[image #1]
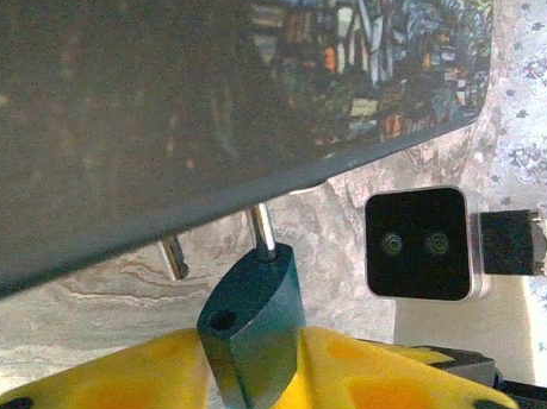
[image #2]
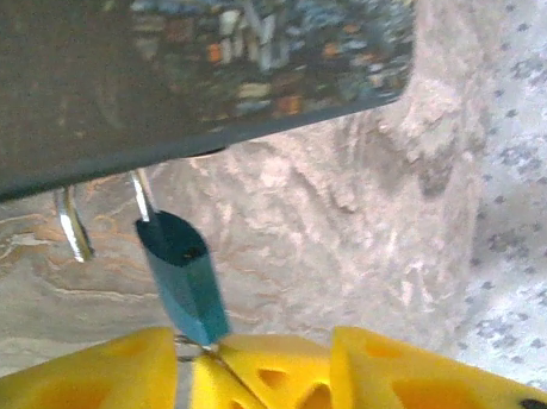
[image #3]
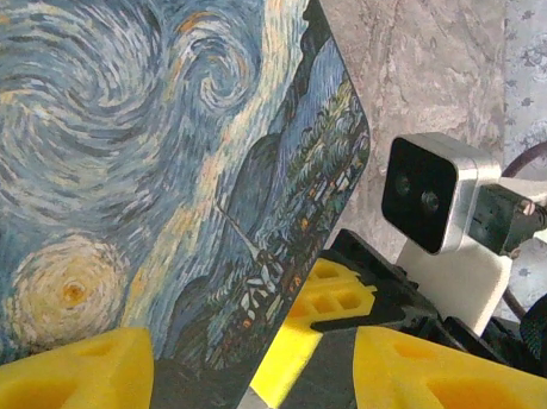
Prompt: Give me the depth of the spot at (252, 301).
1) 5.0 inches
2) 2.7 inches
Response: 1

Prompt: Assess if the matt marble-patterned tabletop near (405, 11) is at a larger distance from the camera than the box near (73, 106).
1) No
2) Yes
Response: 2

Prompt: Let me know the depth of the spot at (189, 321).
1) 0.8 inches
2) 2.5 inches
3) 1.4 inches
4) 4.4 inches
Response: 4

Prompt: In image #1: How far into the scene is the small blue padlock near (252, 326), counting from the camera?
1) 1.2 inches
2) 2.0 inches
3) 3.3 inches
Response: 3

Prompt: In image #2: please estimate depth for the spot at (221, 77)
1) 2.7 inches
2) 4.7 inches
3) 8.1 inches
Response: 1

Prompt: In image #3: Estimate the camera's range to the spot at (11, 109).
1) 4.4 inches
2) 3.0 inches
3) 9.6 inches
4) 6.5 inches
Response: 2

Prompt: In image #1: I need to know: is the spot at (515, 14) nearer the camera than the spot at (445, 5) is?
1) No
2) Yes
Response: 1

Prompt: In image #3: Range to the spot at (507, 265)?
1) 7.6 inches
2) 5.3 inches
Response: 1

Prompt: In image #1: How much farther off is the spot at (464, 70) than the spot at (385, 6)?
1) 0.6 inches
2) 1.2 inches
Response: 2

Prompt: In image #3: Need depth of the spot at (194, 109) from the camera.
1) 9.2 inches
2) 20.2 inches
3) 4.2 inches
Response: 3

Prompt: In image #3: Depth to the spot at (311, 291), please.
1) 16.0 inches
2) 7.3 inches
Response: 2

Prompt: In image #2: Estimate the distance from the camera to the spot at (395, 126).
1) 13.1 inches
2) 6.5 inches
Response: 1

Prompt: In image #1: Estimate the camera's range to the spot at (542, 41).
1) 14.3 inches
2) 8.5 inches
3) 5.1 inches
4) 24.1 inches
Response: 4

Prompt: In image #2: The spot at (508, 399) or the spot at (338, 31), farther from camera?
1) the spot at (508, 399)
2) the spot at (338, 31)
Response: 2

